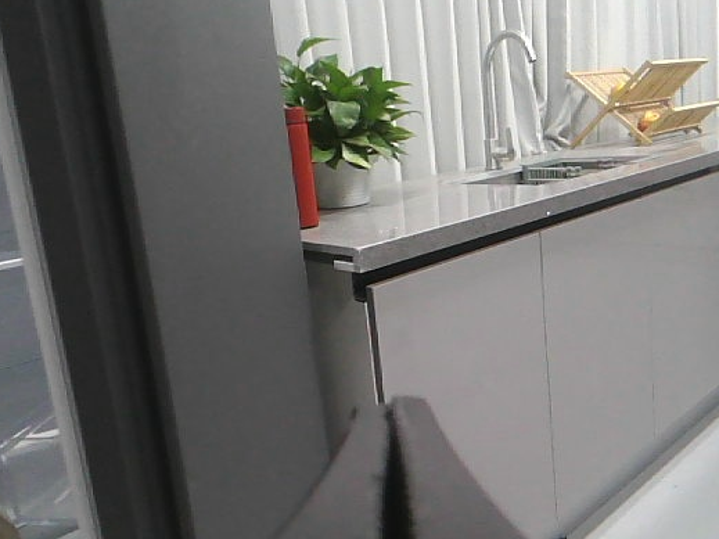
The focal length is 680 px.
Quick one: depth of the surface at (396, 402)? (in centimeters) Tell me briefly.
Answer:
It's about 11.5 centimeters away.
In this image, is the surface at (99, 97) over 61 centimeters away from the camera? Reply YES or NO.
Answer:
NO
depth from camera for the surface at (715, 523)
(in centimeters) Tell me briefly.
Answer:
It's about 168.1 centimeters away.
How far is it from the surface at (396, 402) over to the surface at (99, 97)? (in centimeters) Tell me briefly.
Answer:
Looks like 23.9 centimeters.
I want to know how far the surface at (140, 223) is from the surface at (462, 359). (in centimeters) Tell me briefly.
Answer:
89.0 centimeters or so.
please estimate depth for the surface at (462, 359)
(in centimeters) Tell me briefly.
Answer:
It's roughly 114.7 centimeters from the lens.
